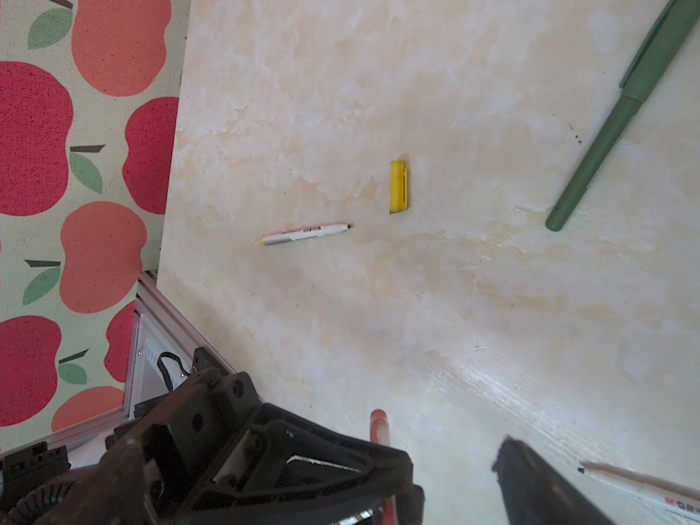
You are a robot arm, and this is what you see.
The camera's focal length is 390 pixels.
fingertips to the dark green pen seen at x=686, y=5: 19.4cm to the right, then 10.3cm up, then 17.6cm forward.
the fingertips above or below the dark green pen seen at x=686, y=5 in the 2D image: Below.
